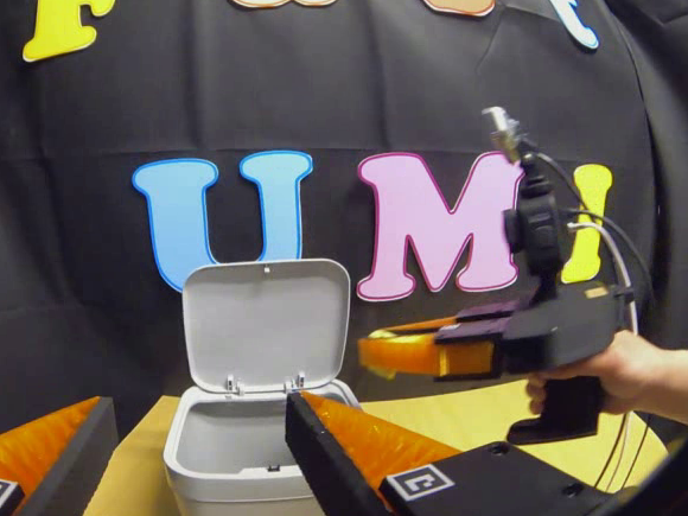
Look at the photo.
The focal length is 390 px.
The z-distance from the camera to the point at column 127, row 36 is 55.2 cm.
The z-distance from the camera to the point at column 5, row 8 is 42.5 cm.
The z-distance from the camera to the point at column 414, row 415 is 85.4 cm.
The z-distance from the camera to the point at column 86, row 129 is 58.3 cm.
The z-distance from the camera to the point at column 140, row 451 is 65.3 cm.
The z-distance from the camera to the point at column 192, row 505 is 32.0 cm.
